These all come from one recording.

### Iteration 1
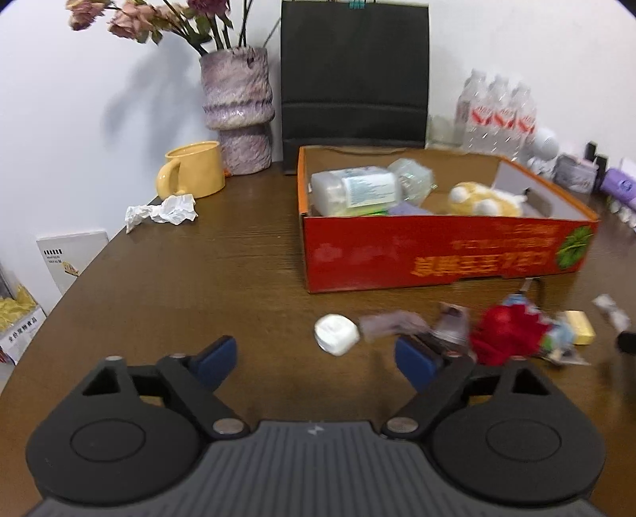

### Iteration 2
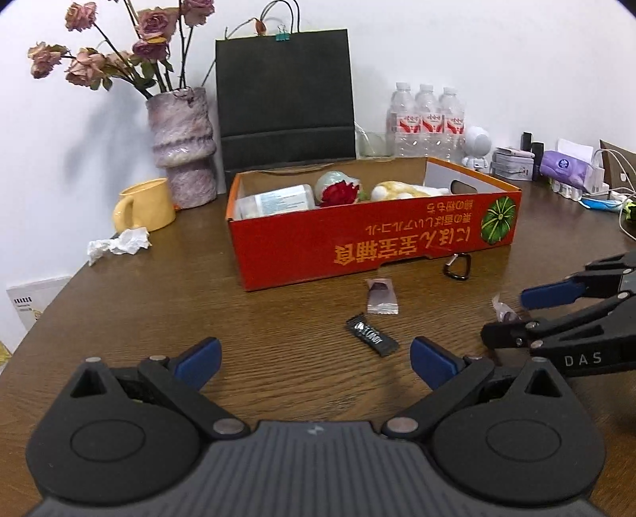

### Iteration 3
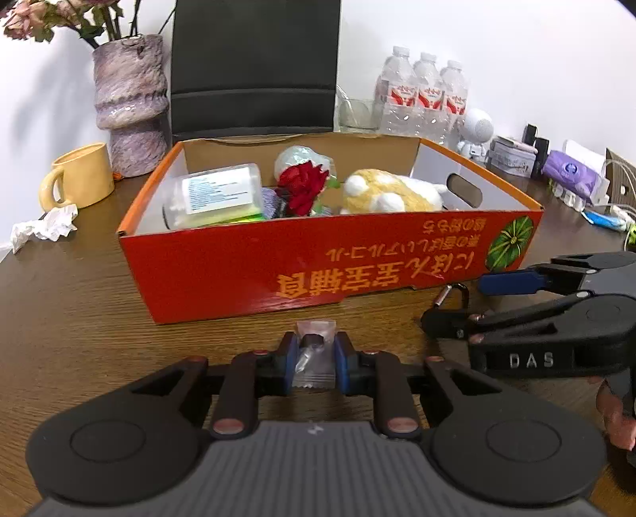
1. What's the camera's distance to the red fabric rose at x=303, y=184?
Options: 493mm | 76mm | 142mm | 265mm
265mm
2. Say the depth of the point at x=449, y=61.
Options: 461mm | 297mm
461mm
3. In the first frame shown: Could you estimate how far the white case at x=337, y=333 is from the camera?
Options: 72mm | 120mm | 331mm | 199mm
199mm
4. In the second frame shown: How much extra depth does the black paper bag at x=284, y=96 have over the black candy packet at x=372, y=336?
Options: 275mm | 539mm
275mm
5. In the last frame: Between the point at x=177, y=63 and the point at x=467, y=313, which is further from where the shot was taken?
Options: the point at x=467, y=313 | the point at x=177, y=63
the point at x=177, y=63
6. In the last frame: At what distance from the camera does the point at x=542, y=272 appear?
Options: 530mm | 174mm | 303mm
174mm
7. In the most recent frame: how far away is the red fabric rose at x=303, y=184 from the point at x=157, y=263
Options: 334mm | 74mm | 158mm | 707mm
158mm
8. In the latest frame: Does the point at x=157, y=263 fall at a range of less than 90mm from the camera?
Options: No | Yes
No
